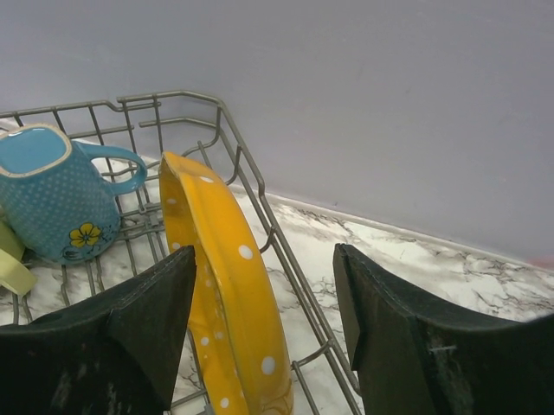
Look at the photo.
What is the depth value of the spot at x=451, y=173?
35.3 centimeters
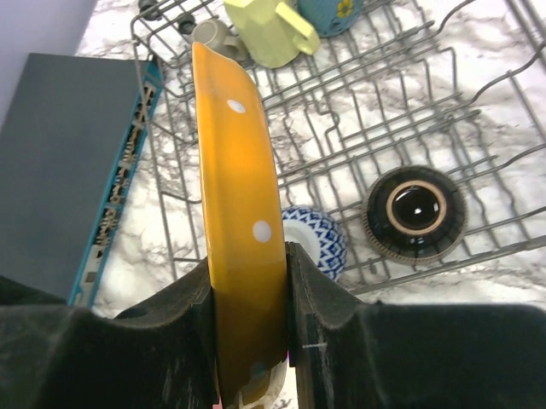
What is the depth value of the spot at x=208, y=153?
10.8 centimeters
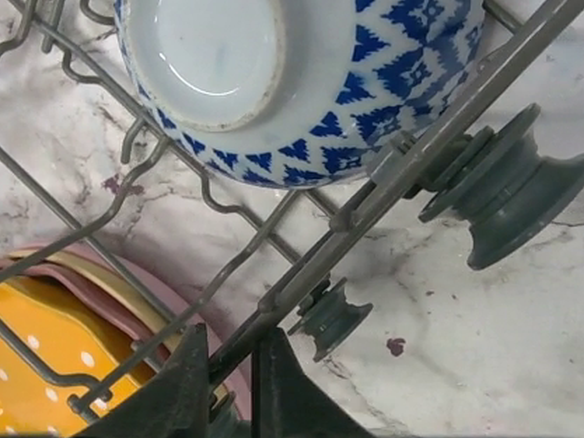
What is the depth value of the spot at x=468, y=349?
21.0 centimeters
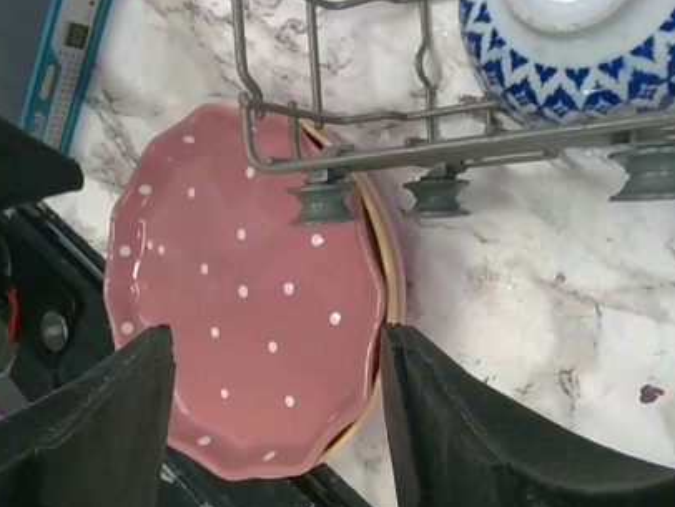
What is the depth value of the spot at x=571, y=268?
29.6 centimeters
